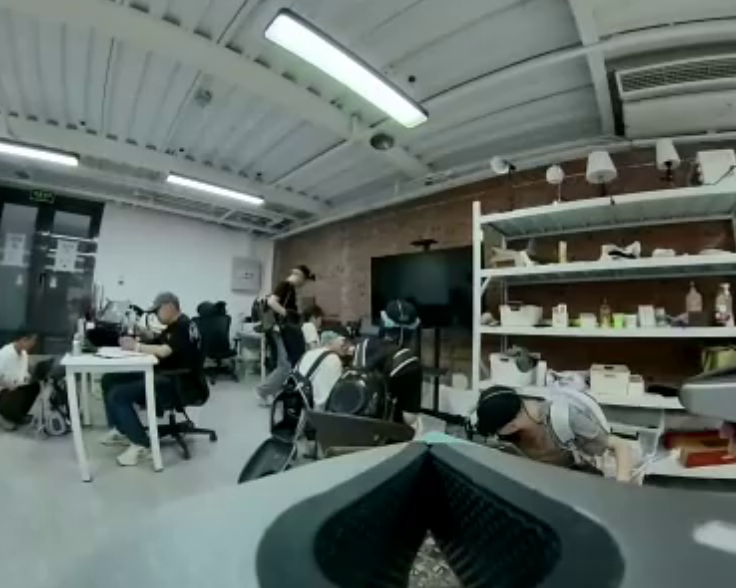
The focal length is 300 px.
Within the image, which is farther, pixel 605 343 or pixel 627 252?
pixel 605 343

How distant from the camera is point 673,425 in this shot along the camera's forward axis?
4.238 ft

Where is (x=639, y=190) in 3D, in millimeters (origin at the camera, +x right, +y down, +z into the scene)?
(2159, -874, 1781)

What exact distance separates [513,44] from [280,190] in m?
3.49

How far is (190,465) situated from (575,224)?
11.218 feet

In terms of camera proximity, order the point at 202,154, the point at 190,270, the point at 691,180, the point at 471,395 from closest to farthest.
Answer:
the point at 691,180, the point at 471,395, the point at 202,154, the point at 190,270

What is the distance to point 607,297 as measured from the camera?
6.326 feet

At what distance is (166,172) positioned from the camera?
319.5cm

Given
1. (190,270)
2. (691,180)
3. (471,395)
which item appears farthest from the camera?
(190,270)

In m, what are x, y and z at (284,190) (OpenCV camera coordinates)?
(-1.239, -1.496, 4.289)

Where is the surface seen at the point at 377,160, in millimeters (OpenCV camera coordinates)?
(85, -1560, 3370)

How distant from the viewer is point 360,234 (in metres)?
4.15

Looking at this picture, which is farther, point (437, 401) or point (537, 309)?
point (437, 401)

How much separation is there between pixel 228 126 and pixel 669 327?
4.00m

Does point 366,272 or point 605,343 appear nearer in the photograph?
point 605,343

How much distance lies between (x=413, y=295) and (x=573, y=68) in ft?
7.58

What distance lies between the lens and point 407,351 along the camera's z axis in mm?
1501

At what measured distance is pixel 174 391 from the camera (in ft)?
6.69

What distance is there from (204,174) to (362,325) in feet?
8.96

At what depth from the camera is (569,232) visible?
217.3cm

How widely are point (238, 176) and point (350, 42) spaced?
2.63 m

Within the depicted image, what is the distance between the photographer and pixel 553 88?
6.036 ft

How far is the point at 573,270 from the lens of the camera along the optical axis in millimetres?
1657
